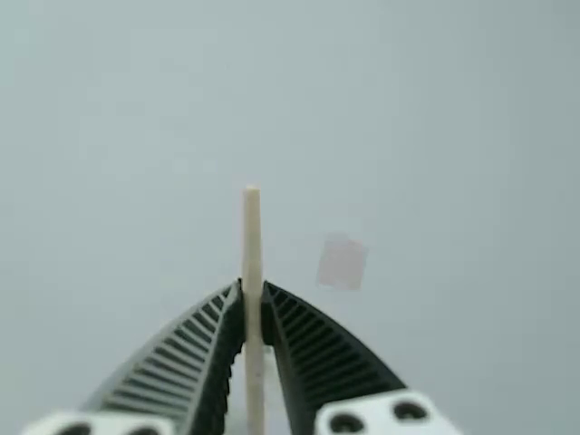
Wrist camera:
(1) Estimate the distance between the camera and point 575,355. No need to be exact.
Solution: I'd estimate 504 millimetres.
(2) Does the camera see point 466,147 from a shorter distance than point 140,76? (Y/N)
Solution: N.
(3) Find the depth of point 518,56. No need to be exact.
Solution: Maybe 450 millimetres.
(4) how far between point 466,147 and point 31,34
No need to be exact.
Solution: Best guess: 439 millimetres.
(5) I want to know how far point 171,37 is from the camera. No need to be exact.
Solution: It's roughly 384 millimetres from the lens.
